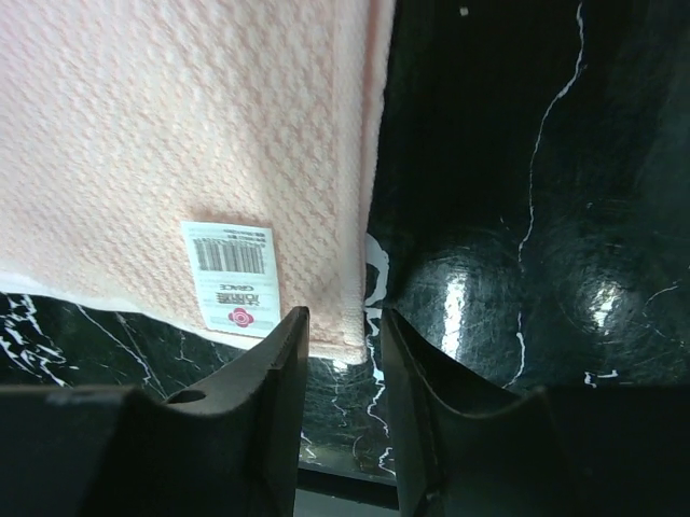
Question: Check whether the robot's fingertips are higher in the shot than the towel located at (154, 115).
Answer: no

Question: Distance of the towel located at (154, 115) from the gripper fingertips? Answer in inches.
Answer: 3.4 in

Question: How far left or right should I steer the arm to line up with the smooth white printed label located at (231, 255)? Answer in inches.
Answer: 1.5 in left

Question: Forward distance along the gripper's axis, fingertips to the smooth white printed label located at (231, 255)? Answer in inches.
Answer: 0.5 in

